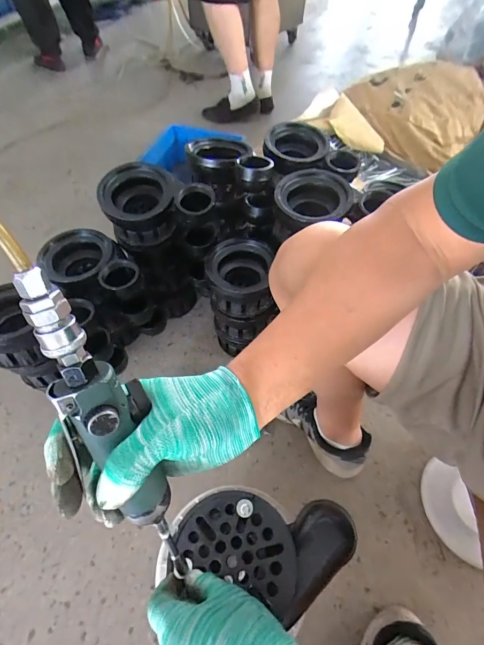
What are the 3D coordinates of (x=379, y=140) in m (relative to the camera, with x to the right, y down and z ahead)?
(0.473, -0.628, 1.160)

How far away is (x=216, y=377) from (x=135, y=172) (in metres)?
0.562

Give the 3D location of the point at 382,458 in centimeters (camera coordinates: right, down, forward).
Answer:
(29.7, 28.9, 70.3)

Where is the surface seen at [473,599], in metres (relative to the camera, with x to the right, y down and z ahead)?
(0.398, 0.477, 0.569)

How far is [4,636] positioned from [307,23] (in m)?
2.738

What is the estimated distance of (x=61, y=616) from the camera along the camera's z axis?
55.6 centimetres

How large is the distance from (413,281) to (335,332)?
0.286ft

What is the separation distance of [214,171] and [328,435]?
0.572m

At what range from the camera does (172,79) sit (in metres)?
1.880

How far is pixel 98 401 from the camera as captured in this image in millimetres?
206

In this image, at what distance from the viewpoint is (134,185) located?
26.21 inches

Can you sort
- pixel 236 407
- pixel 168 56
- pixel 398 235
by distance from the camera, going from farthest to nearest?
1. pixel 168 56
2. pixel 398 235
3. pixel 236 407

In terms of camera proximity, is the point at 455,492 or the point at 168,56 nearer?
the point at 455,492

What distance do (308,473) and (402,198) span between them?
1.896 ft

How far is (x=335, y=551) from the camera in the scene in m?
0.386

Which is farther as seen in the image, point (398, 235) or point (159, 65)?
point (159, 65)

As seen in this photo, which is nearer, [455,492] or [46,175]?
[455,492]

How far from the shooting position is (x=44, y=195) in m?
1.053

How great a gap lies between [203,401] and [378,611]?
0.597 m

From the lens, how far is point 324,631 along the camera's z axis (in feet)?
1.784

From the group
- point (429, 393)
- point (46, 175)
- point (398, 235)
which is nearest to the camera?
point (398, 235)

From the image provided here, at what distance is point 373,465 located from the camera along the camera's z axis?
2.295 ft

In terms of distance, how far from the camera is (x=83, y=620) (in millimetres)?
554
